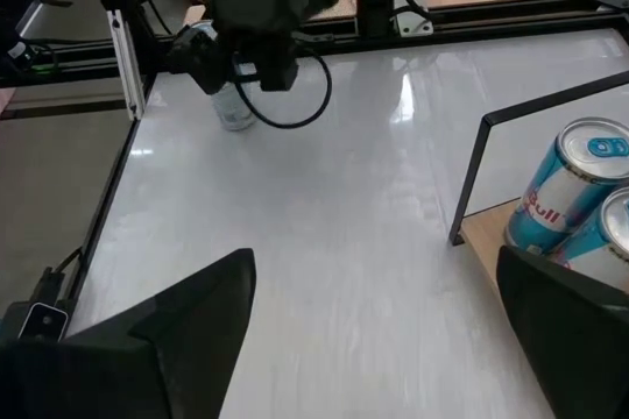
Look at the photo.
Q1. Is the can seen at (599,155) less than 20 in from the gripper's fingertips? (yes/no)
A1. Yes.

